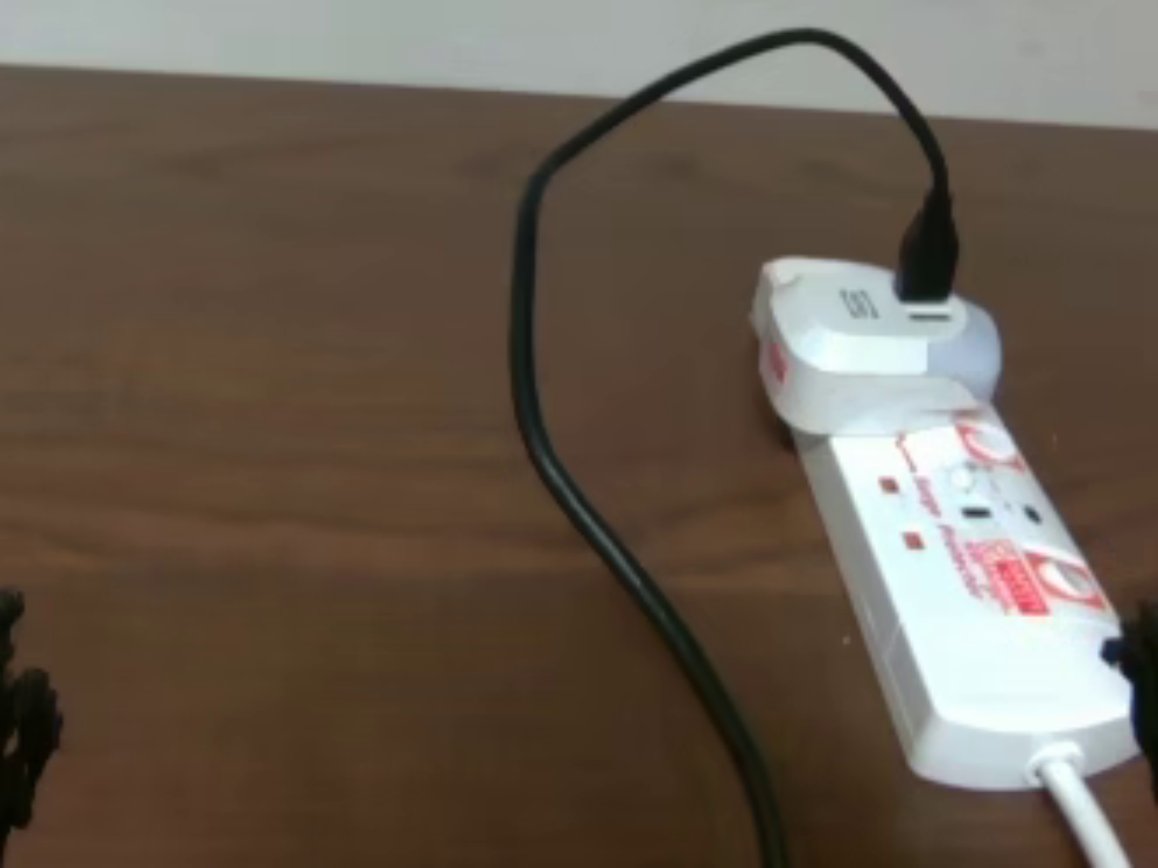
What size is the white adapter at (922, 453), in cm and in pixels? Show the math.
Actual span: about 15.7 cm
Endpoints: (849, 263), (1048, 782)
Apparent span = sqrt((1048 - 849)^2 + (782 - 263)^2) = 556 px
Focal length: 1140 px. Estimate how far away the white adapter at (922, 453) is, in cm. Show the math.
Distance = focal length * actual span / apparent span = 1140 * 15.7 / 556 = 32.2 cm
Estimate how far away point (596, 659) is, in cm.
30.2
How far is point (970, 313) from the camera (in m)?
0.35
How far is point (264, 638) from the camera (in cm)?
30.1
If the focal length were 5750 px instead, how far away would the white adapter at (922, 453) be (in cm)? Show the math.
Distance = focal length * actual span / apparent span = 5750 * 15.7 / 556 = 162.4 cm
